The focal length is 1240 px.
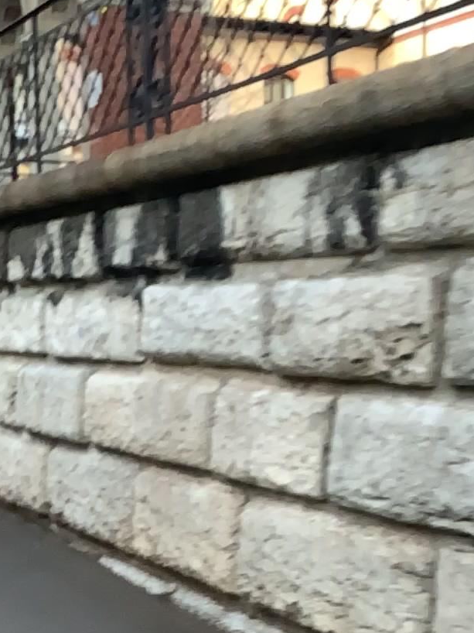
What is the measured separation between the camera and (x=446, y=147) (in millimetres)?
4061

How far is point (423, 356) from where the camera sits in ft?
13.4

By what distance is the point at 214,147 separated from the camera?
4.97m

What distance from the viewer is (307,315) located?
465 cm

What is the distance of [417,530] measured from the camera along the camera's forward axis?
3986 mm

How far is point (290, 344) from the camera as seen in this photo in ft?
15.5

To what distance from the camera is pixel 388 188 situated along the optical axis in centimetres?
430
